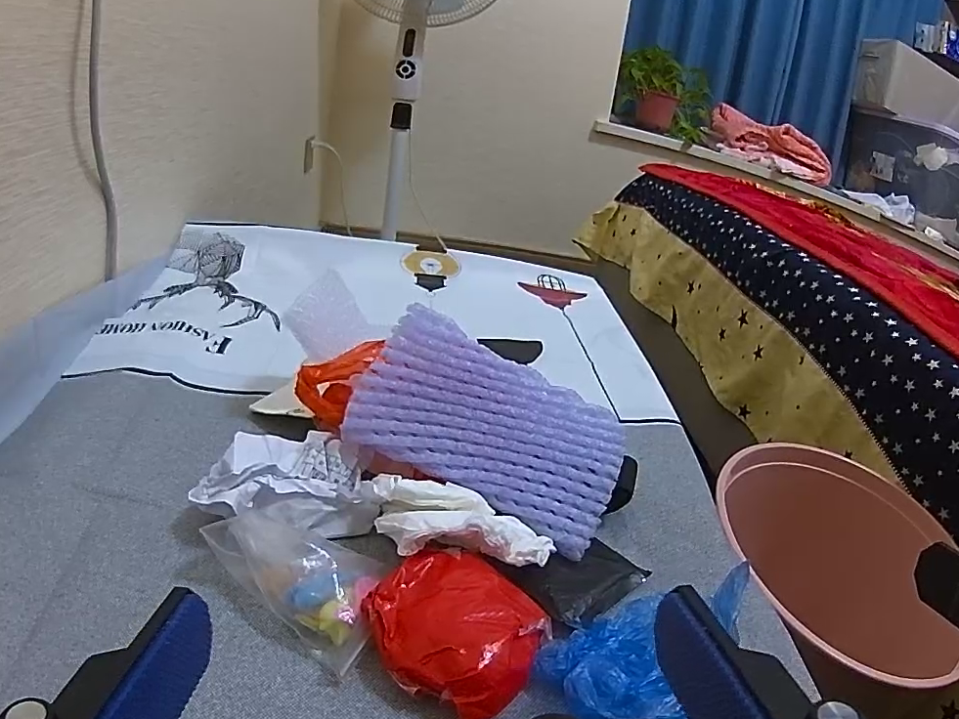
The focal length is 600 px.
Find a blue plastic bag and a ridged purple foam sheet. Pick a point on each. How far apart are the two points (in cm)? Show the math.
Blue plastic bag: at (606, 669), depth ~ 22.3 cm
Ridged purple foam sheet: at (443, 404), depth ~ 30.7 cm
Gap across the image ~ 12.8 cm
Depth gap = 30.7 - 22.3 = 8.4 cm
Straight-line distance = sqrt(gap across the image**2 + depth gap**2) = sqrt(12.8**2 + 8.4**2) = 15.3 cm
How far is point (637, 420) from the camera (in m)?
0.43
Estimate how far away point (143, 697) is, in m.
0.08
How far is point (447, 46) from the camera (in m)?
1.37
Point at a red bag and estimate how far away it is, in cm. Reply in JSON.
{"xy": [459, 634], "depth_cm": 22.3}
